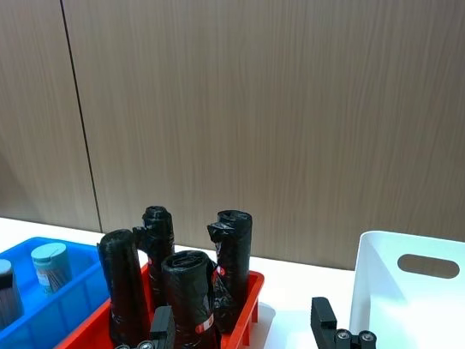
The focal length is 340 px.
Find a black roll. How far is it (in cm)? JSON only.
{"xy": [128, 321], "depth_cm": 39.2}
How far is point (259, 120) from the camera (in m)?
0.569
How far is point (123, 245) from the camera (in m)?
0.367
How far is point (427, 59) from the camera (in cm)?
46.8
